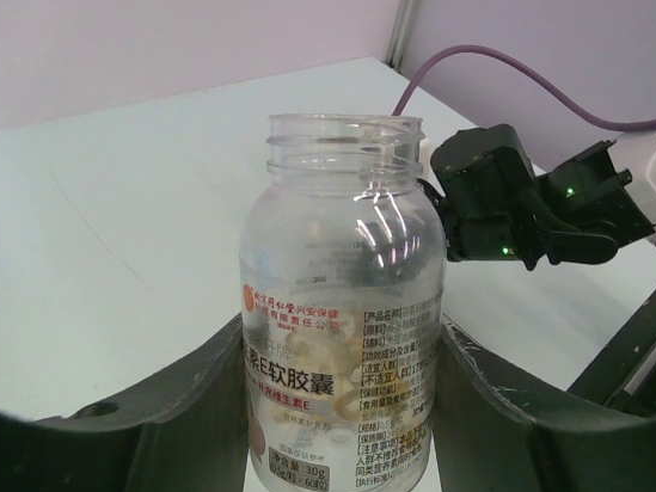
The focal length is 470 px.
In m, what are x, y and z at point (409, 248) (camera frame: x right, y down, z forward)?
(0.018, 0.001, 0.105)

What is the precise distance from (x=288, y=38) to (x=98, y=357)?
624 mm

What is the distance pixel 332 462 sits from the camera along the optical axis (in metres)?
0.109

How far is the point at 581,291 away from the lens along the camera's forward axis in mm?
602

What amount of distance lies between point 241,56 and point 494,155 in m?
0.569

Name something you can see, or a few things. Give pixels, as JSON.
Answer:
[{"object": "small clear round bottle", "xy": [343, 272]}]

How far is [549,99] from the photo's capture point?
0.818m

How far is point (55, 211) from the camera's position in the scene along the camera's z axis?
0.549 m

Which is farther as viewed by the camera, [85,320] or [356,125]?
[85,320]

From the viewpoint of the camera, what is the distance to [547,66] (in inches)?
31.50

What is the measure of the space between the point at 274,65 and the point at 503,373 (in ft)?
2.740

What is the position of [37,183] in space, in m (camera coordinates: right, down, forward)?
(-0.349, -0.076, 0.575)

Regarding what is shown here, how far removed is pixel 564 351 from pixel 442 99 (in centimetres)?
64.2

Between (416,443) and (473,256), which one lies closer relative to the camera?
(416,443)

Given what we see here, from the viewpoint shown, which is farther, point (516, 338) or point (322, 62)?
point (322, 62)

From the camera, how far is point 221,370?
99 mm

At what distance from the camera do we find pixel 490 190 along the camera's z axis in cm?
36.8

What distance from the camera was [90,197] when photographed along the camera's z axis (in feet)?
1.879
